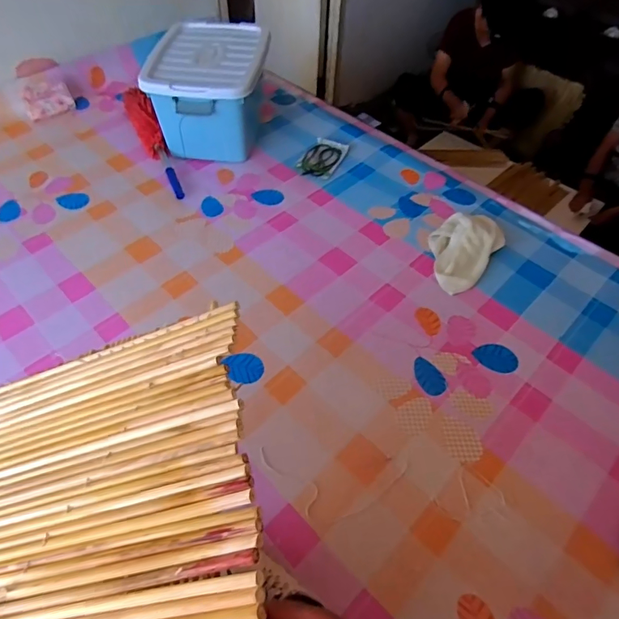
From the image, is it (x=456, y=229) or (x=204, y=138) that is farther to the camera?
(x=204, y=138)

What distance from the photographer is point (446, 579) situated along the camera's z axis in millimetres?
689

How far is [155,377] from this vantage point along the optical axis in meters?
0.427

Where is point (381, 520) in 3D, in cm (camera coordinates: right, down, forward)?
(11.7, 34.5, 73.9)

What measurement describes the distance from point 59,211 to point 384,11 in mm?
1763

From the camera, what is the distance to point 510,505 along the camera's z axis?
75.6 centimetres

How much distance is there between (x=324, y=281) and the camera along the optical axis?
1046mm

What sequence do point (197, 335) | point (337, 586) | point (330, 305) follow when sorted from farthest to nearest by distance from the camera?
1. point (330, 305)
2. point (337, 586)
3. point (197, 335)

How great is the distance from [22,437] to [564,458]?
0.828 meters

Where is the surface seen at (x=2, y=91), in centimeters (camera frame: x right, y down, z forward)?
(-88.8, -63.2, 130.8)

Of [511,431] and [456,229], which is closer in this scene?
[511,431]

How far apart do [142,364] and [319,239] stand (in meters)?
0.728

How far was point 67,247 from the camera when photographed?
106.6 cm

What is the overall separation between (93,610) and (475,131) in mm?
2319

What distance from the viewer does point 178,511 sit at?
34.4 centimetres

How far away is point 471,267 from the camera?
3.419 feet

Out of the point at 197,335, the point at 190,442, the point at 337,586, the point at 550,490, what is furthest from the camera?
the point at 550,490

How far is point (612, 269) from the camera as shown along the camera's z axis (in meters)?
1.056

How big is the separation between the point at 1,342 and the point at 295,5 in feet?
5.954

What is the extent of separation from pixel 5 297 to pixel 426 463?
3.062 ft

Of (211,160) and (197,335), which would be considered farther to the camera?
(211,160)

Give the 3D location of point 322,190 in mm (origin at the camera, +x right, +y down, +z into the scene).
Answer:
(36, -317, 1205)

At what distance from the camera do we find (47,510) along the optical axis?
1.238ft
